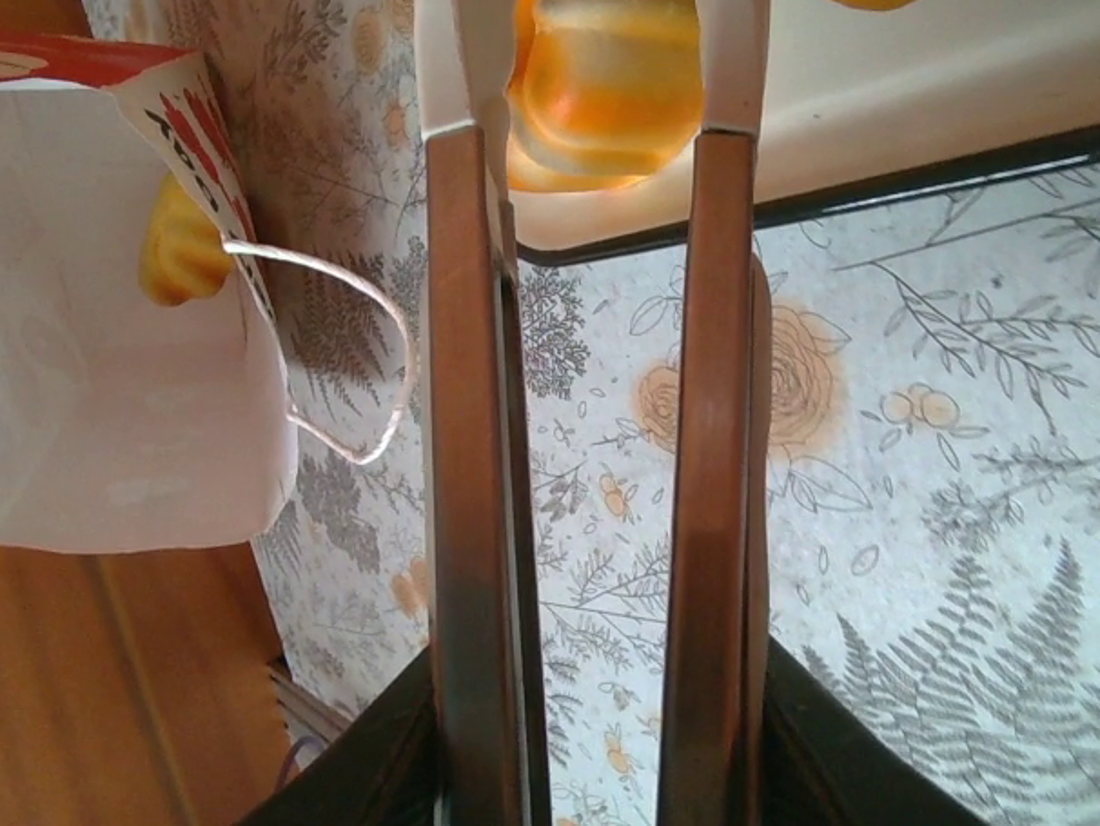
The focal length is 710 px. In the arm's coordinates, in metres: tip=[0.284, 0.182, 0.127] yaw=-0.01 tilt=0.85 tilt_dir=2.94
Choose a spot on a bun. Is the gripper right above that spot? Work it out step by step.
Bun: pixel (598, 108)
Where the gripper would land: (955, 446)
Gap right in the picture ≈ -0.076 m
Gap up in the picture ≈ 0.078 m
Picture right, in the arm's axes = (cos(yaw), sin(yaw)) = (cos(-0.01), sin(-0.01)) = (1.000, -0.010)
Picture up, in the arm's axes = (-sin(yaw), cos(yaw)) = (0.010, 1.000)
Move = gap right * picture right + gap up * picture up = -0.076 * (1.000, -0.010) + 0.078 * (0.010, 1.000) = (-0.075, 0.079) m
Goal = tip + move = (0.284, 0.182) + (-0.075, 0.079) = (0.209, 0.261) m
Distance to move = sqrt((-0.075)^2 + 0.079^2) = 0.109 m
Lined up (within 0.02 m)? 0.109 >= 0.02, so no
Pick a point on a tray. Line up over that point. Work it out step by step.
Tray: pixel (944, 89)
Where the gripper would land: (955, 446)
Gap right in the picture ≈ -0.011 m
Gap up in the picture ≈ 0.079 m
Picture right, in the arm's axes = (cos(yaw), sin(yaw)) = (cos(-0.01), sin(-0.01)) = (1.000, -0.010)
Picture up, in the arm's axes = (-sin(yaw), cos(yaw)) = (0.010, 1.000)
Move = gap right * picture right + gap up * picture up = -0.011 * (1.000, -0.010) + 0.079 * (0.010, 1.000) = (-0.010, 0.079) m
Goal = tip + move = (0.284, 0.182) + (-0.010, 0.079) = (0.274, 0.261) m
Distance to move = sqrt((-0.010)^2 + 0.079^2) = 0.080 m
Lined up before moving (within 0.02 m)? 0.080 >= 0.02, so no
